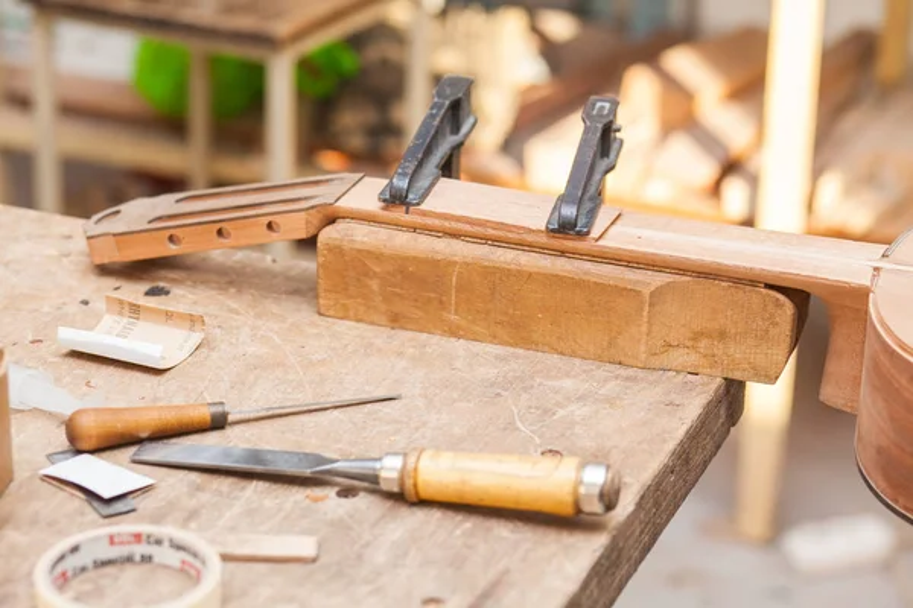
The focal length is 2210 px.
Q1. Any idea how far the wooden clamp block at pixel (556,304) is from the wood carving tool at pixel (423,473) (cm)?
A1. 18.6 centimetres

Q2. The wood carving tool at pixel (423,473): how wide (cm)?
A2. 2.5 centimetres

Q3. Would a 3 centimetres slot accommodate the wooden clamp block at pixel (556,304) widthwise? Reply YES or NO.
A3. NO

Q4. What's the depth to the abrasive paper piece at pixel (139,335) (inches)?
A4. 50.9 inches

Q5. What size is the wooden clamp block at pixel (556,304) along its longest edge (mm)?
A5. 279 millimetres

